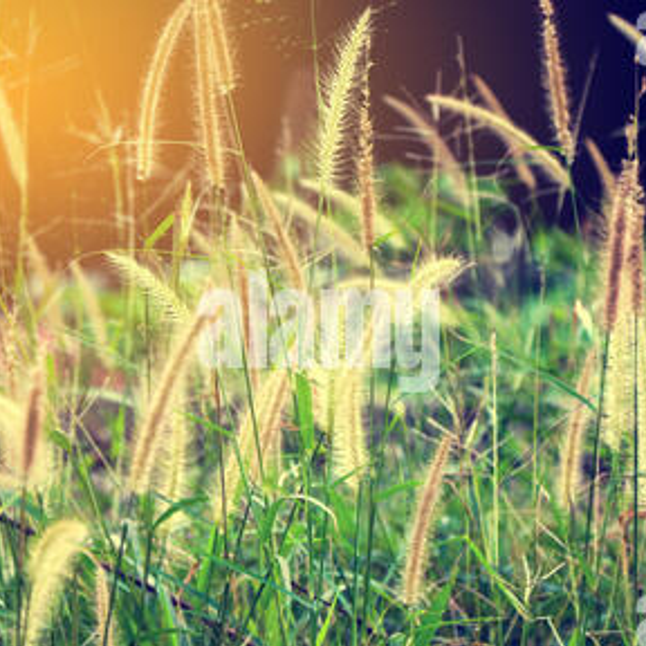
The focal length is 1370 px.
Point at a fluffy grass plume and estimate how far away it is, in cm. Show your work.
Position in the image: (624, 306)
Opposite edges: (615, 445), (631, 162)
Size in pixels = sqrt((631 - 615)**2 + (445 - 162)**2) = 283 px
Real size ~ 14.0 cm
Depth = focal length * real size / size in pixels = 1370 * 14.0 / 283 = 67.8 cm
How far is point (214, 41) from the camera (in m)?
0.687
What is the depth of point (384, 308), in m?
0.707
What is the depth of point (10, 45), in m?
0.941
